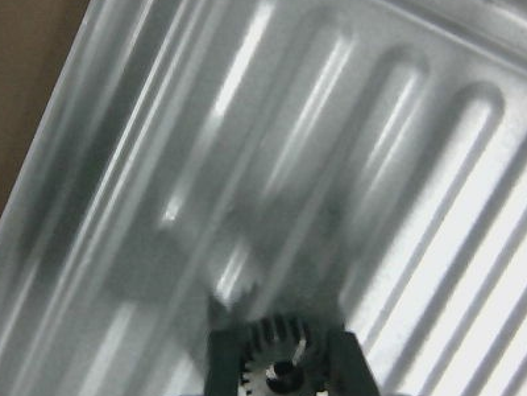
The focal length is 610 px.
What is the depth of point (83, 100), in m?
0.142
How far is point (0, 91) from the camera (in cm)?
14.5
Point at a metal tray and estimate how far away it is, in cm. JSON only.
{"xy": [335, 106], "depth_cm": 14.4}
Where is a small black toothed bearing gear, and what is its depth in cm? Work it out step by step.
Pixel: (282, 350)
Edges: (244, 364), (324, 364)
Apparent size = 324 - 244 = 80 px
Real size: about 2.0 cm
Depth = focal length * real size / apparent size = 610 * 2.0 / 80 = 15.2 cm
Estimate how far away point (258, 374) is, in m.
0.144
